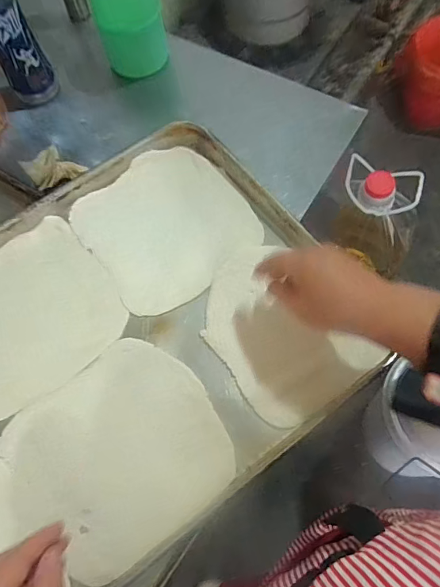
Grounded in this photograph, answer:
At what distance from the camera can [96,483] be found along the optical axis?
427 mm

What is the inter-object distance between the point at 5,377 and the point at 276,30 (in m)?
1.351

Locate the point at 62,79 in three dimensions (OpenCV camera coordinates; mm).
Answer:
(-259, -350, 804)

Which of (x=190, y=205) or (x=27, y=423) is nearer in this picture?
(x=27, y=423)

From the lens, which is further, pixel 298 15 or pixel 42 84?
pixel 298 15

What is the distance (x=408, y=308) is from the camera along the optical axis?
12.99 inches

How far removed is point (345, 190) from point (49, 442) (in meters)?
0.837

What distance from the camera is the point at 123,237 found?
1.786ft

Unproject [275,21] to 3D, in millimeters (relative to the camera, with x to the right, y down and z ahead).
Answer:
(170, -794, 1402)

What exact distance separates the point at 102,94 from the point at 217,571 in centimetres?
118.4

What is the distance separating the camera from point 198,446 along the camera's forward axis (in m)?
0.431

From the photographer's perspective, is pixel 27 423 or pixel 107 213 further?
pixel 107 213

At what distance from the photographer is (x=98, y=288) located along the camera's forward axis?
51.6 centimetres

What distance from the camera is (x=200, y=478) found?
41.5 centimetres

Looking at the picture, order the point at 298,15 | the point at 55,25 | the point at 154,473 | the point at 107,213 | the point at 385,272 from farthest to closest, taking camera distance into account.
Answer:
the point at 298,15 > the point at 385,272 > the point at 55,25 > the point at 107,213 > the point at 154,473

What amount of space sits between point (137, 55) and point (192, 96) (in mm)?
104

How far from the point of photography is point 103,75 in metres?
0.802

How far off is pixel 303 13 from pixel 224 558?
1.622 meters

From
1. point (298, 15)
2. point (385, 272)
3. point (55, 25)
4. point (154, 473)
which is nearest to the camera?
point (154, 473)

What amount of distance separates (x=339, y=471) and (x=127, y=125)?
1034 mm

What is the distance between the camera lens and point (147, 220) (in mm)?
554

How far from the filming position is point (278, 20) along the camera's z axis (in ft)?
4.592

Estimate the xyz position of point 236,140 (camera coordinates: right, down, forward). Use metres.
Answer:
(0.029, -0.234, 0.717)
